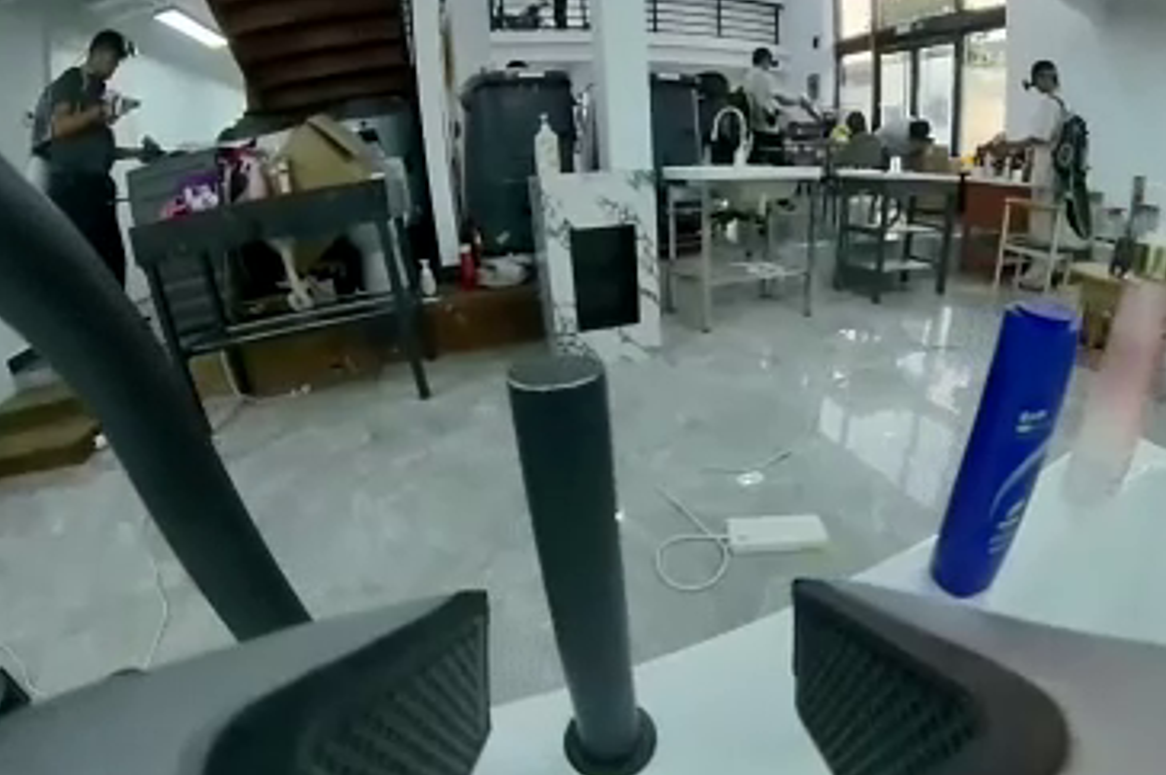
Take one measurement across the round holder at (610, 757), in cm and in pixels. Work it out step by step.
Actual size ≈ 2.7 cm
Edge pixels: (538, 566), (621, 553)
Size in pixels = sqrt((621 - 538)^2 + (566 - 553)^2) = 84 px
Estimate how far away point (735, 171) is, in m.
2.230
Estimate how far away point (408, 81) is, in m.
3.307
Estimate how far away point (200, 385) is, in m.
1.851
